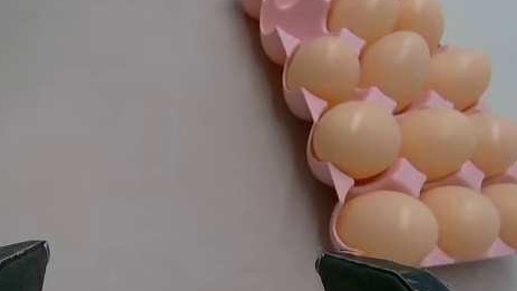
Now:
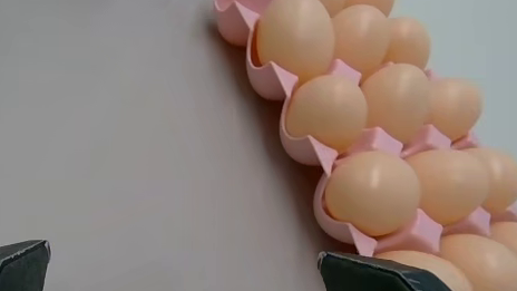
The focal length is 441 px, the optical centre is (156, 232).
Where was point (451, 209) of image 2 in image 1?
[438, 162]
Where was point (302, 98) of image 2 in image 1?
[299, 56]
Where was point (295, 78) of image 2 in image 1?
[297, 41]
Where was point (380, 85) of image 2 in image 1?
[381, 50]
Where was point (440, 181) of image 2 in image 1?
[428, 135]
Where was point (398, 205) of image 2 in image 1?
[376, 149]
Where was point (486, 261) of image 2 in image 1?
[464, 208]
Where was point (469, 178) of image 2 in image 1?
[456, 133]
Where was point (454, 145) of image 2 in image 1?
[462, 114]
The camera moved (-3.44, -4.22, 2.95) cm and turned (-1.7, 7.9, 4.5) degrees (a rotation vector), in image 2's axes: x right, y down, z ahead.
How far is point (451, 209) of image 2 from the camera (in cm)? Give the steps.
Match in image 1: (438, 162)
Lens distortion: small
With the camera's turn undone = (438, 162) rotated by (1.7, -7.9, -4.5) degrees = (354, 136)
Parallax in x = 354 - 451 = -97 px
Pixels from centre = 354 - 156 = 198 px
Depth = (focal length * move right - pixels from centre * move ahead) / parallax = (441 * (-3.44) - 198 * 2.95) / (-97) = (-1517.04 - 584.1) / (-97) = -2101.14 / (-97) = 21.7 cm
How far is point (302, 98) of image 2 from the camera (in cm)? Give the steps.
Match in image 1: (299, 56)
Lens distortion: small
With the camera's turn undone = (299, 56) rotated by (1.7, -7.9, -4.5) degrees = (221, 38)
Parallax in x = 221 - 302 = -81 px
Pixels from centre = 221 - 156 = 65 px
Depth = (focal length * move right - pixels from centre * move ahead) / parallax = (441 * (-3.44) - 65 * 2.95) / (-81) = (-1517.04 - 191.75) / (-81) = -1708.79 / (-81) = 21.1 cm
